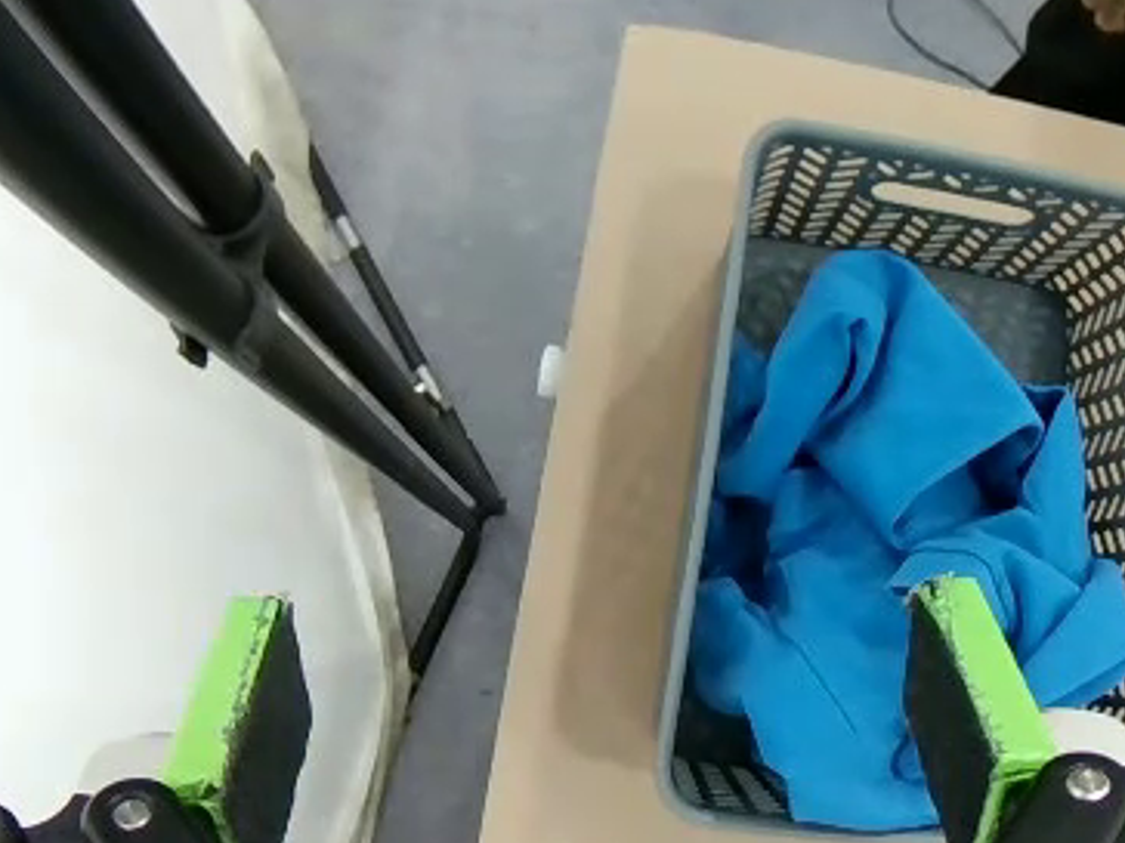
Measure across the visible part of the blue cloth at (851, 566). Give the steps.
Real size: about 21.3 cm
Edges: (695, 690), (1069, 395)
Size in the image = sqrt((1069 - 695)^2 + (690 - 395)^2) = 476 px
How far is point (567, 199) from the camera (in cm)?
151.5
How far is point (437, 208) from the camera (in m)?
1.49
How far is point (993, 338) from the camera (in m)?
0.60
